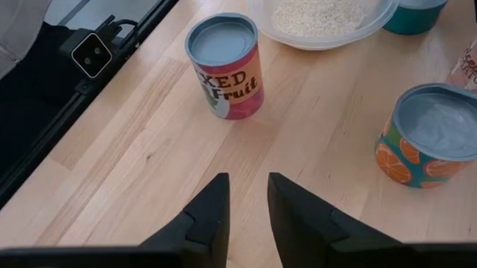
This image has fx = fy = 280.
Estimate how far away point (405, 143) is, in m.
0.197
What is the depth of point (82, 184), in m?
0.301
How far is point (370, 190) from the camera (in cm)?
23.9
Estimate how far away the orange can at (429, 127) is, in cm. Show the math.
Physical span ≈ 6.5 cm
Edges: (406, 91), (457, 170)
Span in the image = √((457 − 406)² + (170 − 91)²) = 94 px
Distance = focal length × physical span ÷ span in the image = 280 × 6.5 ÷ 94 = 19.4 cm
